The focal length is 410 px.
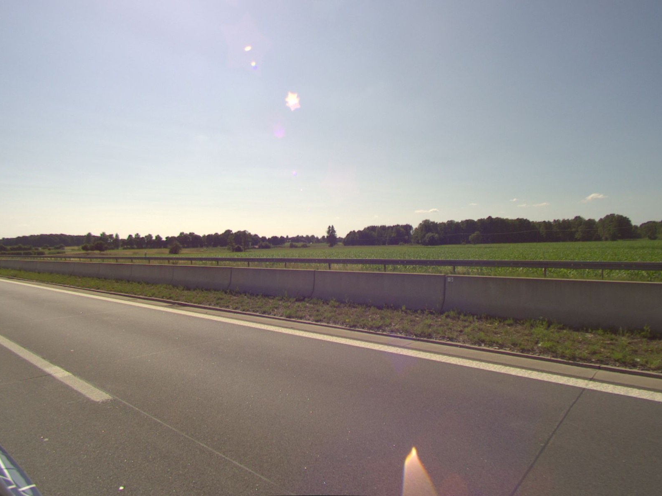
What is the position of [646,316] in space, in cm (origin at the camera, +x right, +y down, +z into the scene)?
(464, 97, 619)

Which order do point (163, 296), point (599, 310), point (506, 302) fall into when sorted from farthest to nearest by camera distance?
point (163, 296)
point (506, 302)
point (599, 310)

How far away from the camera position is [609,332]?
245 inches

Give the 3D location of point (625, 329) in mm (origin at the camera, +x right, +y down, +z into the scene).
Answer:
(4334, 1158, 6187)

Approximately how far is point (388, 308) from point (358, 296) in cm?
101

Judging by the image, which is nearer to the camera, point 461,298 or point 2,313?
point 461,298

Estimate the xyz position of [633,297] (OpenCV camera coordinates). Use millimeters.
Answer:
(4534, 719, 6307)

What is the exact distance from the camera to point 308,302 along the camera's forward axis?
10163 millimetres

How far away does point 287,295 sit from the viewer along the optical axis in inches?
428

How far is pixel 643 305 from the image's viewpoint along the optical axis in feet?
20.4

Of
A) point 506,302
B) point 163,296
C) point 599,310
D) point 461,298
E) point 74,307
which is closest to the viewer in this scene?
point 599,310

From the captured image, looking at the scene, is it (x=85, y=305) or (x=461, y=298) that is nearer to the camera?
(x=461, y=298)

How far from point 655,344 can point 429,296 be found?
3642 mm

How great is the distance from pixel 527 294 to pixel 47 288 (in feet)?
61.4

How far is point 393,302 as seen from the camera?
882cm

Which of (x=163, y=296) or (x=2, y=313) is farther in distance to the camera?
(x=163, y=296)

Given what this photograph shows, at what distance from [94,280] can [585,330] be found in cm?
1937

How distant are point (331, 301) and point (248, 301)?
7.95ft

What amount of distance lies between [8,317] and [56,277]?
14.5 m

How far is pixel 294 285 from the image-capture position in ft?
35.7

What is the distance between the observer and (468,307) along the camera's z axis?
7837 mm

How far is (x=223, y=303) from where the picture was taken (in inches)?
442

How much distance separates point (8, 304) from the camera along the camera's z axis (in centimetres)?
1204
